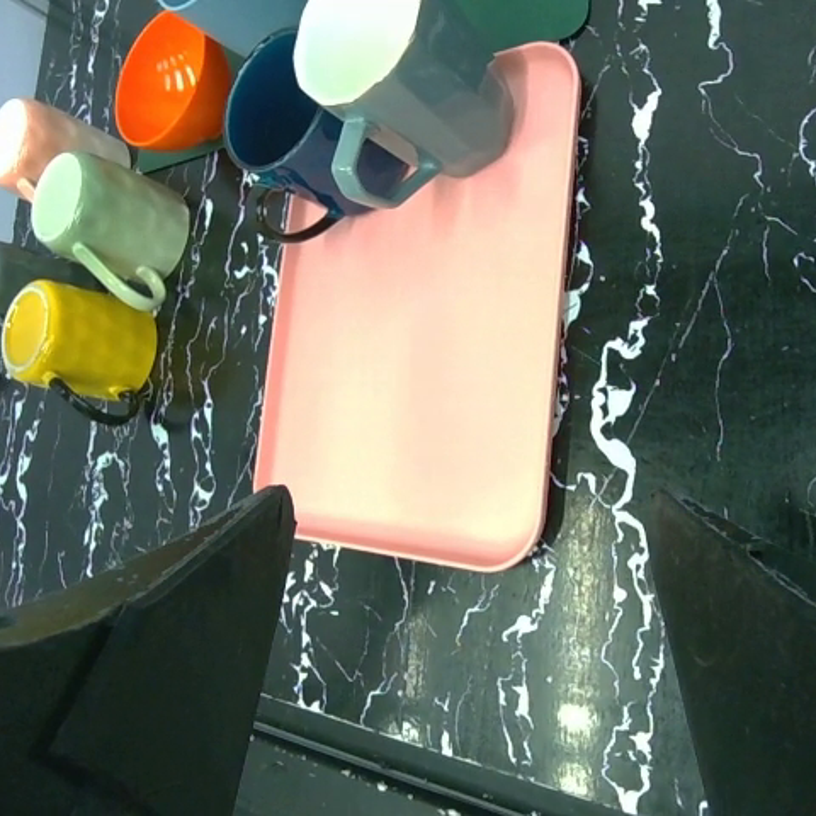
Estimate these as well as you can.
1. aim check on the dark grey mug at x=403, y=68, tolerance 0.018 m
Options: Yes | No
No
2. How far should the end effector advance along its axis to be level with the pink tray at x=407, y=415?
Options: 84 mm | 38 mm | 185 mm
185 mm
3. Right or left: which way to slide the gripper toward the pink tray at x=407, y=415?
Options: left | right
left
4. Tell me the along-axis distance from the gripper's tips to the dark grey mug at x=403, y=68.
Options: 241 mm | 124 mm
241 mm
